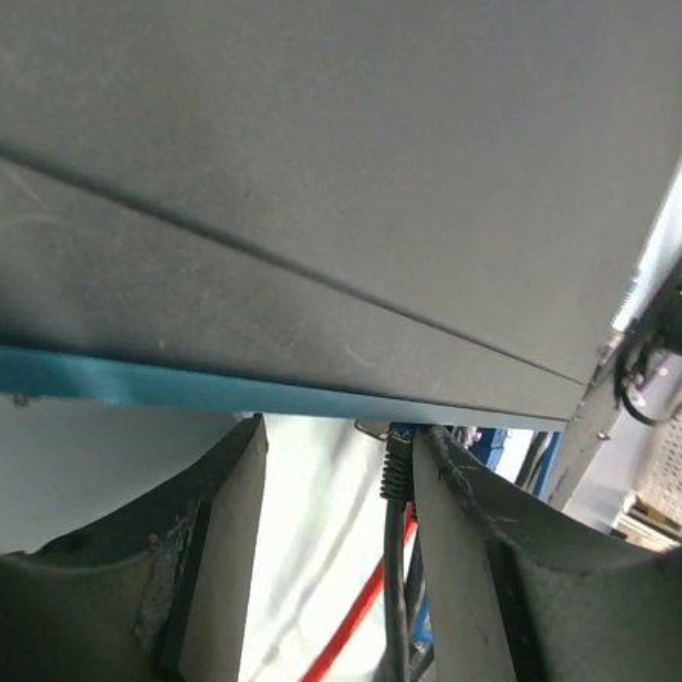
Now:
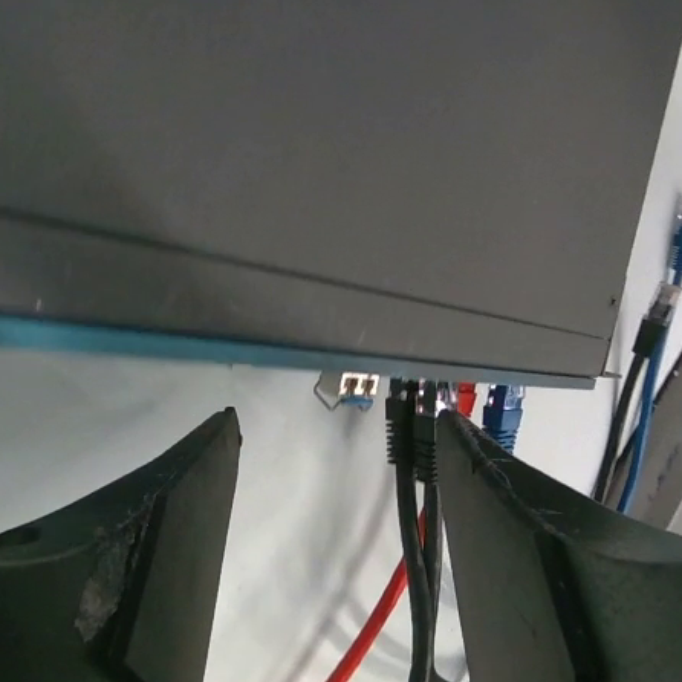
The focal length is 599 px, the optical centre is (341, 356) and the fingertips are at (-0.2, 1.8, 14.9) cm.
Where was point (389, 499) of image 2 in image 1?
[353, 521]
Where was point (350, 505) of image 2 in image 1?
[319, 529]
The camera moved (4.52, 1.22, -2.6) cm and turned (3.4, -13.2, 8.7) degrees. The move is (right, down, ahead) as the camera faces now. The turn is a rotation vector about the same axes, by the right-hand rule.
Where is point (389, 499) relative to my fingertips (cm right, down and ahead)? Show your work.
Same point in image 1: (353, 521)
Lens distortion: small
Corrected for the turn = (353, 521) rotated by (-3.4, 13.2, -8.7) degrees = (525, 552)
Parallax in x = 525 - 389 = 136 px
Pixels from centre = 525 - 341 = 184 px
Depth = (focal length * move right - pixels from centre * move ahead) / parallax = (599 * 4.52 - 184 * (-2.6)) / 136 = (2707.48 - (-478.4)) / 136 = 3185.88 / 136 = 23.4 cm
Right of the camera = (x - centre x) * depth / focal length = (389 - 341) * 23.4 / 599 = 1.9 cm
Down from the camera = (y - centre y) * depth / focal length = (499 - 356) * 23.4 / 599 = 5.6 cm
Offset = (right, down, depth) - fingertips = (1.9, 5.6, 23.4) - (-0.2, 1.8, 14.9) = (2.1, 3.8, 8.5) cm
Between the fingers? no
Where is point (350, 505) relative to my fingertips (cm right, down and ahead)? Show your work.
Same point in image 1: (319, 529)
Lens distortion: small
Corrected for the turn = (319, 529) rotated by (-3.4, 13.2, -8.7) degrees = (490, 564)
Parallax in x = 490 - 350 = 140 px
Pixels from centre = 490 - 341 = 149 px
Depth = (focal length * move right - pixels from centre * move ahead) / parallax = (599 * 4.52 - 149 * (-2.6)) / 140 = (2707.48 - (-387.4)) / 140 = 3094.88 / 140 = 22.1 cm
Right of the camera = (x - centre x) * depth / focal length = (350 - 341) * 22.1 / 599 = 0.3 cm
Down from the camera = (y - centre y) * depth / focal length = (505 - 356) * 22.1 / 599 = 5.5 cm
Offset = (right, down, depth) - fingertips = (0.3, 5.5, 22.1) - (-0.2, 1.8, 14.9) = (0.5, 3.7, 7.2) cm
Between the fingers? no
